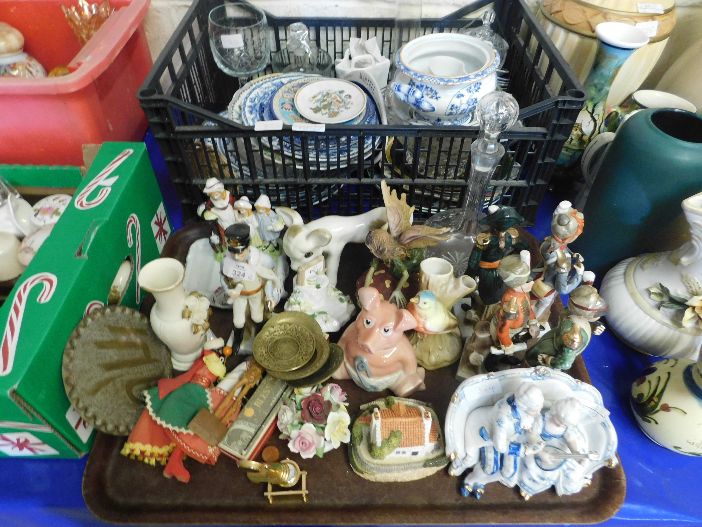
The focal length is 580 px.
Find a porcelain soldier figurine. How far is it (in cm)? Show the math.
Pixel: (248, 278)
Edge pixels: (239, 223), (241, 341)
Size in the image = sqrt((241 - 239)**2 + (341 - 223)**2) = 118 px
Physical size ~ 15.0 cm
Distance from the camera = focal length * physical size / size in the image = 580 * 15.0 / 118 = 73.7 cm
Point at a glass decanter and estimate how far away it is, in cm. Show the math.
Pixel: (479, 181)
Edge pixels: (455, 274), (504, 93)
Size in the image = sqrt((504 - 455)**2 + (274 - 93)**2) = 188 px
Physical size ~ 25.8 cm
Distance from the camera = focal length * physical size / size in the image = 580 * 25.8 / 188 = 79.6 cm
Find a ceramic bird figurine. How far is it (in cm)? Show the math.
Pixel: (399, 243)
Edge pixels: (398, 306), (402, 194)
Size in the image = sqrt((402 - 398)**2 + (306 - 194)**2) = 112 px
Physical size ~ 15.4 cm
Distance from the camera = focal length * physical size / size in the image = 580 * 15.4 / 112 = 79.8 cm
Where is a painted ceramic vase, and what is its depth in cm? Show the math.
Pixel: (601, 84)
Edge pixels: (568, 165), (624, 23)
Size in the image = sqrt((624 - 568)**2 + (165 - 23)**2) = 153 px
Physical size ~ 24.1 cm
Distance from the camera = focal length * physical size / size in the image = 580 * 24.1 / 153 = 91.4 cm
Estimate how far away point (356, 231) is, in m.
0.828
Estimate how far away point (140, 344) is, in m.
0.738
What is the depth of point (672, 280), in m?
0.776
